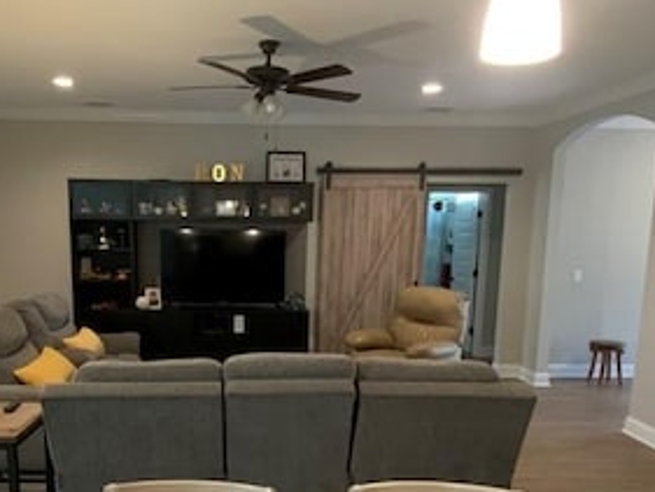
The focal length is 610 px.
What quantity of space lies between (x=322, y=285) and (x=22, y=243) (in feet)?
10.3

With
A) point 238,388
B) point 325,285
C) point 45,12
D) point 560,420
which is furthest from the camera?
point 325,285

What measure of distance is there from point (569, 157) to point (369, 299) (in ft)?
8.33

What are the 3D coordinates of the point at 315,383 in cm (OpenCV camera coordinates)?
(-7, 66, 283)

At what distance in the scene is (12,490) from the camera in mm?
2673

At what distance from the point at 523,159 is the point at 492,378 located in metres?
4.21

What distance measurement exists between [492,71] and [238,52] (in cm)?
187

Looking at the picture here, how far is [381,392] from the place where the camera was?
2.89m

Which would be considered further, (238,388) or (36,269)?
(36,269)

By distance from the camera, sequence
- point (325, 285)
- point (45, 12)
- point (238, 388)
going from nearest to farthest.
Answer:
1. point (238, 388)
2. point (45, 12)
3. point (325, 285)

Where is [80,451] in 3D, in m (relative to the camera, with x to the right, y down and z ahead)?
(-1.17, 0.97, 2.64)

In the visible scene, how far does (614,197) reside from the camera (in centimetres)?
709

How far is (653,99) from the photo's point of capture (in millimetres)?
5011

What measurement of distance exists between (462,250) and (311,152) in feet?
7.77

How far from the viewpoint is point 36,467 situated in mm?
3088

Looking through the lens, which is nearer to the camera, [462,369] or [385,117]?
[462,369]

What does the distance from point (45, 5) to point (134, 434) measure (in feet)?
7.37

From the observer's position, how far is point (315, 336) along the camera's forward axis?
6451 millimetres

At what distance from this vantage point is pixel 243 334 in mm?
6146

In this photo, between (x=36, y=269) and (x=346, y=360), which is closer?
(x=346, y=360)

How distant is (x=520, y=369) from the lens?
672 centimetres

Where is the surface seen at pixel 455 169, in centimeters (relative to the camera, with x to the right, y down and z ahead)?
(125, -72, 663)

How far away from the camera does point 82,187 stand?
5.93m
